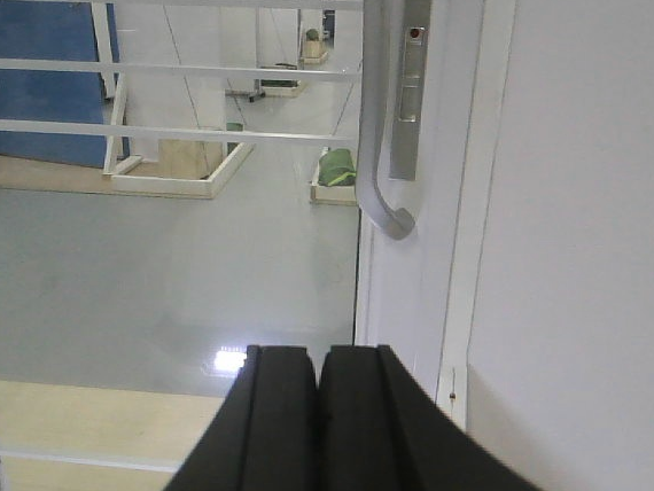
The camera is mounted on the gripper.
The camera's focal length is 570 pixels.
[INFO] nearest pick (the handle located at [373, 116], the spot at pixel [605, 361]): the handle located at [373, 116]
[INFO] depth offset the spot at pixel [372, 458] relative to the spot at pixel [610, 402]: -59cm
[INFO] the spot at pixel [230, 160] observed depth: 64cm
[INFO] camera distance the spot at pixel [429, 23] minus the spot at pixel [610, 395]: -14cm
